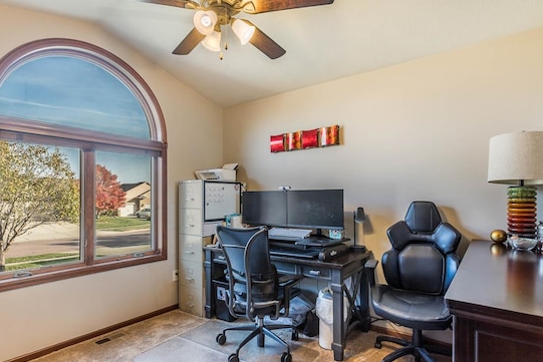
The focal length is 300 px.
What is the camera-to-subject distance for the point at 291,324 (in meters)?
2.81

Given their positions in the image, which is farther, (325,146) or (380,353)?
(325,146)

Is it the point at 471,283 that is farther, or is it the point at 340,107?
the point at 340,107

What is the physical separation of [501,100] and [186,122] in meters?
3.04

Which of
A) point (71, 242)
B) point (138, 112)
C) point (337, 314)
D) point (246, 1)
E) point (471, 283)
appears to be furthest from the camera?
point (138, 112)

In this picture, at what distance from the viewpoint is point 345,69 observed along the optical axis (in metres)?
2.92

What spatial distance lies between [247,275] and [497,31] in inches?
102

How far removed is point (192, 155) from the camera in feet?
12.0

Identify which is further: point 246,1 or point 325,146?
point 325,146

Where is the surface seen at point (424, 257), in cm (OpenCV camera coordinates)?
(122, 61, 239)

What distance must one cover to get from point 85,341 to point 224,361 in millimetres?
1322

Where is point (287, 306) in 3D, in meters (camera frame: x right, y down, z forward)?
(0.13, 1.02, 2.40)

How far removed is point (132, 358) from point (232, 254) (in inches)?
44.8

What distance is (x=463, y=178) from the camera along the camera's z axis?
7.95ft

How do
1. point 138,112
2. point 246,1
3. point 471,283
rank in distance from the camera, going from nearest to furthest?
point 471,283 → point 246,1 → point 138,112

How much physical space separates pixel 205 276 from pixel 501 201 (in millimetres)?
2756

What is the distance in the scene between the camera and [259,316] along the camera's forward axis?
7.61 feet

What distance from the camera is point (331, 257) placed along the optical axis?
2438 mm

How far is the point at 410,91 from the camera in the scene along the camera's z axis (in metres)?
2.69

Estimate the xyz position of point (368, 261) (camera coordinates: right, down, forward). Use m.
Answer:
(0.90, 0.74, 2.75)

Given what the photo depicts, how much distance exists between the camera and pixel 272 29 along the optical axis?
2.49 m

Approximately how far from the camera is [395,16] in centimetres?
221

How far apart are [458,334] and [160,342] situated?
2460 millimetres
